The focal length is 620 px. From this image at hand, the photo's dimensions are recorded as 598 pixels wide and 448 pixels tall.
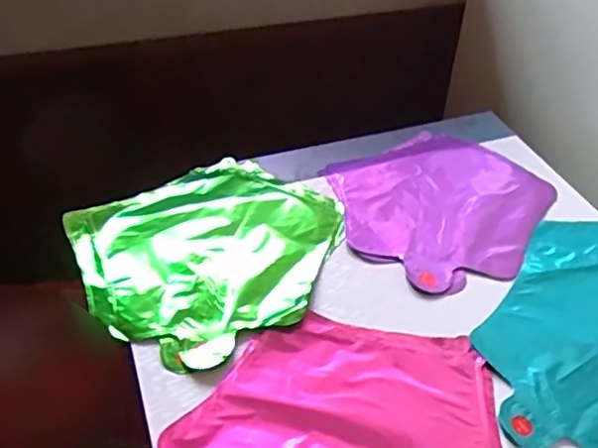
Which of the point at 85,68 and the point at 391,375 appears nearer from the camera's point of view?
the point at 391,375

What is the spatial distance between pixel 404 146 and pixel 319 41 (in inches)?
14.23

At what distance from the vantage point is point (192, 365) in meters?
0.495

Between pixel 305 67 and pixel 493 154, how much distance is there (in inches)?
15.96

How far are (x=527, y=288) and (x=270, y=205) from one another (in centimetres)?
26.0

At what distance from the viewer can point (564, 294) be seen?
56.6cm

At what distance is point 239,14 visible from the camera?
1241 millimetres

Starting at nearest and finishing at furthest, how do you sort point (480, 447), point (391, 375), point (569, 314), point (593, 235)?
point (480, 447)
point (391, 375)
point (569, 314)
point (593, 235)

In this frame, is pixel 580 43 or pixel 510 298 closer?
pixel 510 298

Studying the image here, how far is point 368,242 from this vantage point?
0.608m

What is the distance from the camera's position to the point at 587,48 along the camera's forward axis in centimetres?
132.1

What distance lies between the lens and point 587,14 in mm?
1261

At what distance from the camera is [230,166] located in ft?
2.396

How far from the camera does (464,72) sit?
111.5cm

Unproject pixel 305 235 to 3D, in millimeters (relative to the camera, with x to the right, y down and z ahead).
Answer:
(7, 11, 611)

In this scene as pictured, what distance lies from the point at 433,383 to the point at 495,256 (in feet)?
0.543

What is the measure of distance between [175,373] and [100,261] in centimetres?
14.7

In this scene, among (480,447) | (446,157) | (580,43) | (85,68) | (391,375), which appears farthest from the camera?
(580,43)

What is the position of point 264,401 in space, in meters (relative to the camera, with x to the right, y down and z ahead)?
(-0.026, 0.135, 0.472)

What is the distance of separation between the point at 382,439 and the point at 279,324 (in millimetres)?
126

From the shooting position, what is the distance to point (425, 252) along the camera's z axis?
1.957 feet

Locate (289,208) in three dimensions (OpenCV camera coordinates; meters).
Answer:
(-0.010, -0.016, 0.637)
